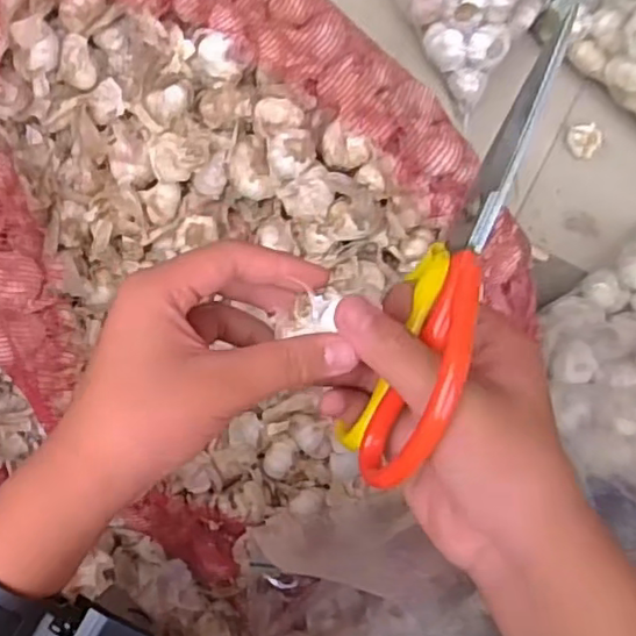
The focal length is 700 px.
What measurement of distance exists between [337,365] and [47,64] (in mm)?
521

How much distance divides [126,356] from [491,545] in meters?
0.167

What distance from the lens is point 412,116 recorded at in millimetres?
756

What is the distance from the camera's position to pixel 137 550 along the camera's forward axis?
0.715 metres

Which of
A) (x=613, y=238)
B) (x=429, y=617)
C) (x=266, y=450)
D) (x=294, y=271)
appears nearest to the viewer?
(x=294, y=271)

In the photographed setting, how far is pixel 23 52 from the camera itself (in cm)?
65.8

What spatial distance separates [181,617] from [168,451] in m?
0.503

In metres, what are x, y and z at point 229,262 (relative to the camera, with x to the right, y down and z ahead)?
(-0.040, -0.022, 0.303)

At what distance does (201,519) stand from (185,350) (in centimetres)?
38.7

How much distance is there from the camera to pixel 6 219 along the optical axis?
651 millimetres

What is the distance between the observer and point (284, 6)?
0.761 metres

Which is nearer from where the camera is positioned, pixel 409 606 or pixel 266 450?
pixel 409 606

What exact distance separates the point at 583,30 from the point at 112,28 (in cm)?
58.7

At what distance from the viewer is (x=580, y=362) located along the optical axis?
843 mm

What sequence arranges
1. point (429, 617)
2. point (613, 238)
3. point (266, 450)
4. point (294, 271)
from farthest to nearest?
1. point (613, 238)
2. point (266, 450)
3. point (429, 617)
4. point (294, 271)

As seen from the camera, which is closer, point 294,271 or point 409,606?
point 294,271

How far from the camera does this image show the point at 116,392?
0.269 metres

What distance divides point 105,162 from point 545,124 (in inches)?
23.78

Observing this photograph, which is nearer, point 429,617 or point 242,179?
point 429,617

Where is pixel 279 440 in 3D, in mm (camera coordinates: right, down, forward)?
(-41, 118, 660)

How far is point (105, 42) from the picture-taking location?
730 millimetres

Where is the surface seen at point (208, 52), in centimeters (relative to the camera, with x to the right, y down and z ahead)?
(-11.2, -24.6, 69.9)

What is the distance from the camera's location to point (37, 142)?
0.703 metres
